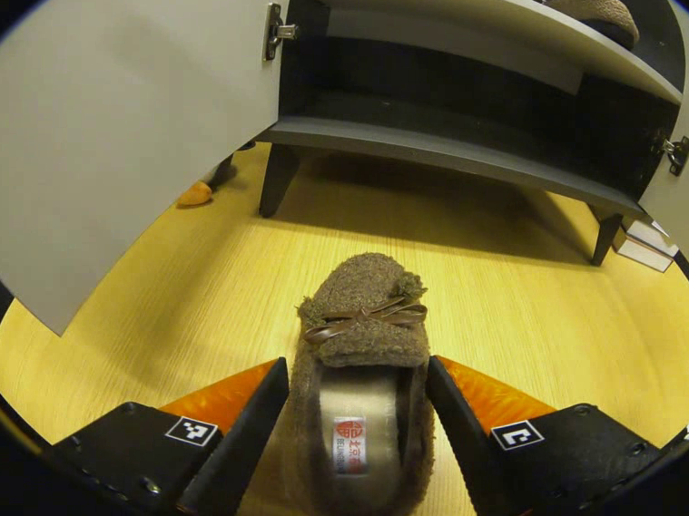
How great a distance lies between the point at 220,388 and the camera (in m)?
0.110

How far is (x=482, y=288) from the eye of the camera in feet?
0.833

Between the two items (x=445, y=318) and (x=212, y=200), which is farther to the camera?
(x=212, y=200)

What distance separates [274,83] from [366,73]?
0.256 m

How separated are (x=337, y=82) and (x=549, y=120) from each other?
383 mm

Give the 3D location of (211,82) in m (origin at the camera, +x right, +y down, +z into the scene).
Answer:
(-0.078, -0.109, 0.121)

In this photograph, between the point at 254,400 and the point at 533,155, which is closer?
the point at 254,400

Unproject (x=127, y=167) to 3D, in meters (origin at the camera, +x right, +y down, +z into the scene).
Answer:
(-0.092, -0.040, 0.090)

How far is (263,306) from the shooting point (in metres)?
0.221

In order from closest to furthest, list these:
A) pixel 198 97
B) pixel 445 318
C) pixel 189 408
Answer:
pixel 189 408
pixel 198 97
pixel 445 318

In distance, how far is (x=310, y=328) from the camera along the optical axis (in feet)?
0.496

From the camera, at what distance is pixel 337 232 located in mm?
296

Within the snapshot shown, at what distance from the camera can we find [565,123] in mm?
359

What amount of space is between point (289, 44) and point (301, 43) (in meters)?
0.047

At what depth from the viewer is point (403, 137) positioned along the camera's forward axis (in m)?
0.219

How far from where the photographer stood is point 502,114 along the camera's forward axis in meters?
0.383

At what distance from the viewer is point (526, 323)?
0.224m

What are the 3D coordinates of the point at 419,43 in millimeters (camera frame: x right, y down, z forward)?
(107, -372, 317)

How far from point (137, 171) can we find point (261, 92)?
0.131 meters

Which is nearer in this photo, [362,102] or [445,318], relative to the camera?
[445,318]

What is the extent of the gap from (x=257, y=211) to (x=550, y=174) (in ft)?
1.013

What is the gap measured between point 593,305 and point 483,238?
171 millimetres

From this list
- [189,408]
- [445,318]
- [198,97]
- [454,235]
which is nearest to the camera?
[189,408]
